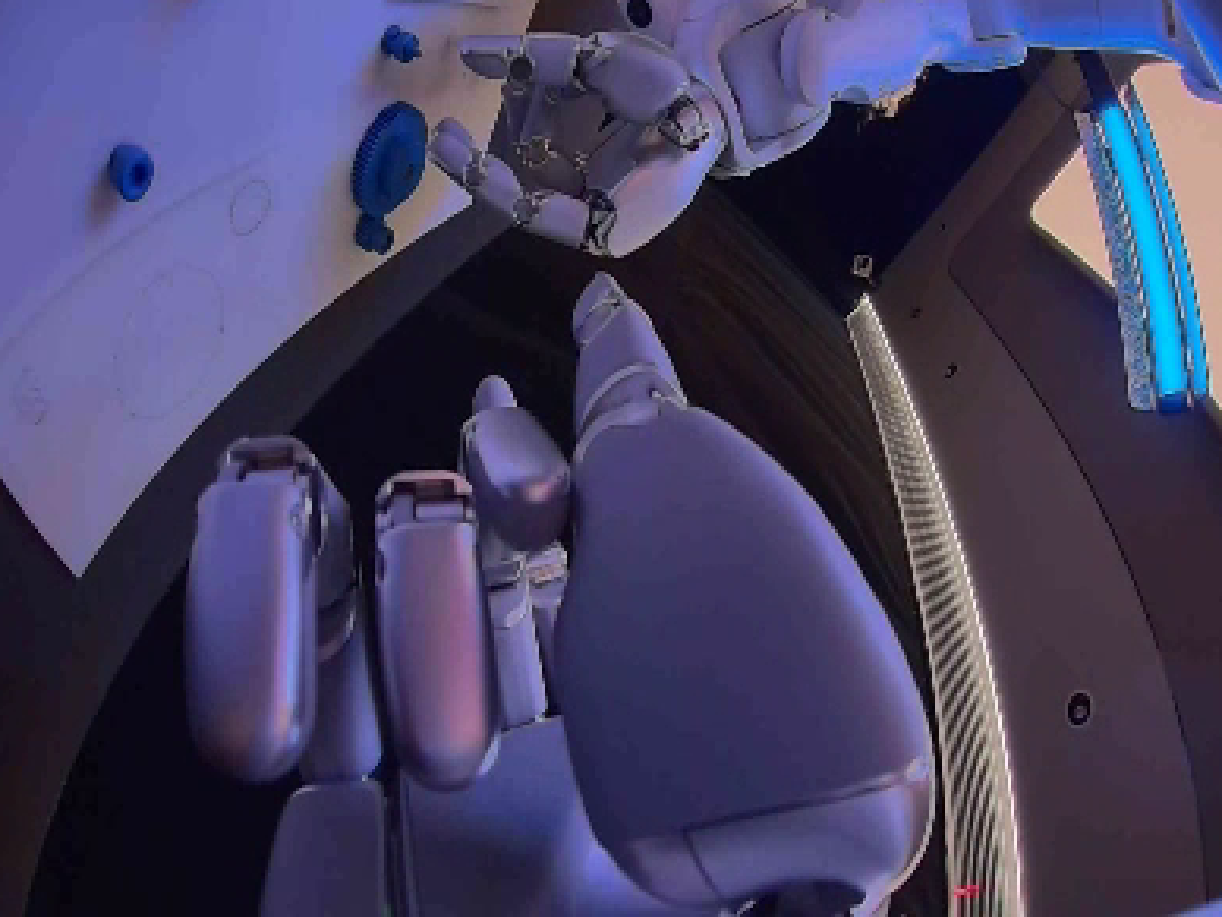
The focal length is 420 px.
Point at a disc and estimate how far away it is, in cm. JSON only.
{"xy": [382, 165], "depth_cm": 20.5}
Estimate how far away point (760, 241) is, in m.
2.346
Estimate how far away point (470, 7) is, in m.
0.200
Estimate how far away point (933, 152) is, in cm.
207.3
